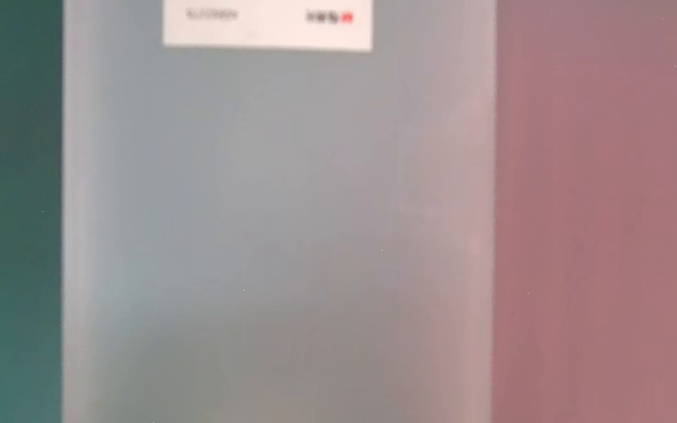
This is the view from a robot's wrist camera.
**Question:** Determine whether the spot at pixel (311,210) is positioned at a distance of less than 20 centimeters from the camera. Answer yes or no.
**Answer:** yes

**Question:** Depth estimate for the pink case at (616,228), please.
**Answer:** 13.6 centimeters

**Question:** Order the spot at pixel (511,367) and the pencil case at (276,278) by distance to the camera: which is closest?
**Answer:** the pencil case at (276,278)

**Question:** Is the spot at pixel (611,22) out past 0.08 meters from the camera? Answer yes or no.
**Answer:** yes

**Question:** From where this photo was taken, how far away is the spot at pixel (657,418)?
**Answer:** 12.8 centimeters

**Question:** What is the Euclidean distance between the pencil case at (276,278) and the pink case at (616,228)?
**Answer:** 10.4 centimeters

